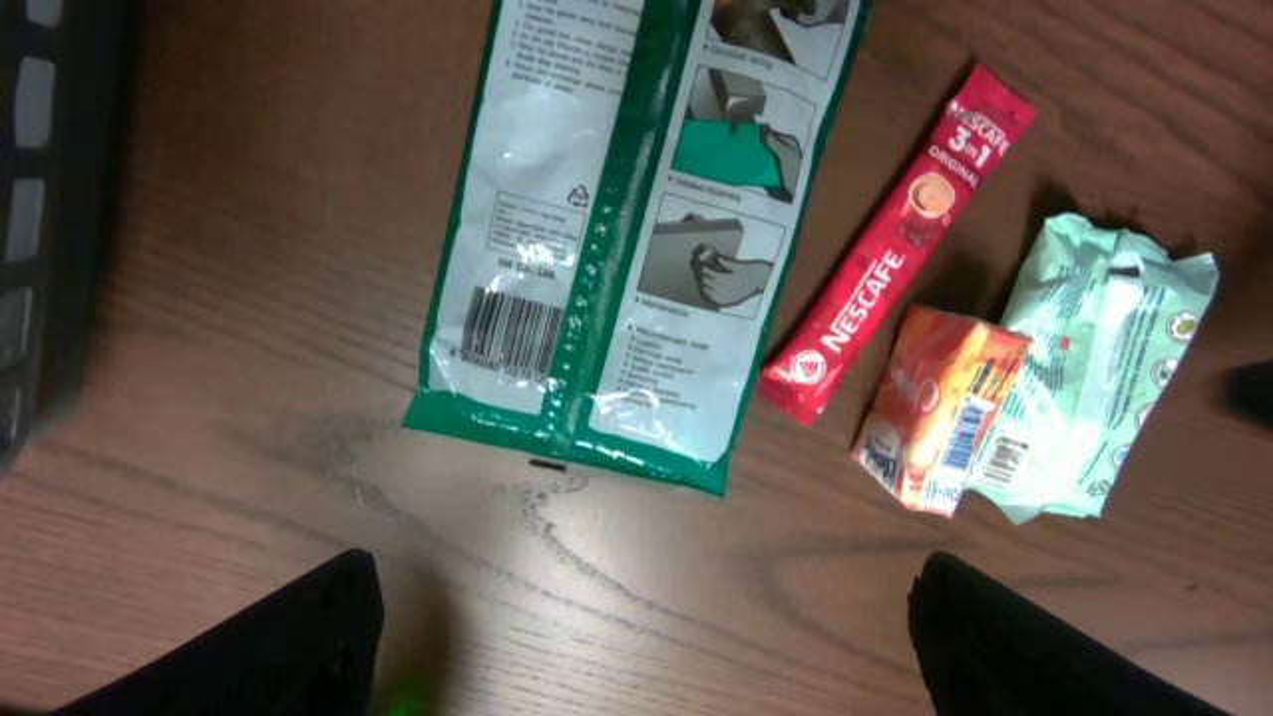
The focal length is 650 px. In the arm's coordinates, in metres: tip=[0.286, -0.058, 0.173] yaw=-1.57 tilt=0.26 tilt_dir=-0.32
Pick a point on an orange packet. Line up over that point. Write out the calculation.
Orange packet: pixel (957, 358)
Going straight down, the gripper lands at: (605, 356)
Error right in the image ≈ 0.125 m
Error up in the image ≈ 0.006 m
Image right, in the arm's axes = (cos(yaw), sin(yaw)) = (cos(-1.57), sin(-1.57)) = (0.001, -1.000)
Image up, in the arm's axes = (-sin(yaw), cos(yaw)) = (1.000, 0.001)
Move = error right × image right + error up × image up = 0.125 × (0.001, -1.000) + 0.006 × (1.000, 0.001) = (0.006, -0.125) m
Goal = tip + move = (0.286, -0.058) + (0.006, -0.125) = (0.292, -0.183) m
Distance to move = √(0.006² + (-0.125)²) = 0.125 m
Lined up to begin with (within 0.02 m)? 0.125 ≥ 0.02, so no
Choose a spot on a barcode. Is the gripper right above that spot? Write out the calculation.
Barcode: pixel (510, 321)
Going straight down, the gripper lands at: (605, 356)
Error right in the image ≈ -0.038 m
Error up in the image ≈ 0.013 m
Image right, in the arm's axes = (cos(yaw), sin(yaw)) = (cos(-1.57), sin(-1.57)) = (0.001, -1.000)
Image up, in the arm's axes = (-sin(yaw), cos(yaw)) = (1.000, 0.001)
Move = error right × image right + error up × image up = -0.038 × (0.001, -1.000) + 0.013 × (1.000, 0.001) = (0.013, 0.038) m
Goal = tip + move = (0.286, -0.058) + (0.013, 0.038) = (0.299, -0.020) m
Distance to move = √(0.013² + 0.038²) = 0.040 m
Lined up (within 0.02 m)? 0.040 ≥ 0.02, so no
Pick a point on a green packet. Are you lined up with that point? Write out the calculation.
Green packet: pixel (657, 108)
Going straight down, the gripper lands at: (605, 356)
Error right in the image ≈ 0.019 m
Error up in the image ≈ 0.093 m
Image right, in the arm's axes = (cos(yaw), sin(yaw)) = (cos(-1.57), sin(-1.57)) = (0.001, -1.000)
Image up, in the arm's axes = (-sin(yaw), cos(yaw)) = (1.000, 0.001)
Move = error right × image right + error up × image up = 0.019 × (0.001, -1.000) + 0.093 × (1.000, 0.001) = (0.093, -0.019) m
Goal = tip + move = (0.286, -0.058) + (0.093, -0.019) = (0.379, -0.077) m
Distance to move = √(0.093² + (-0.019)²) = 0.095 m
Lined up (within 0.02 m)? 0.095 ≥ 0.02, so no
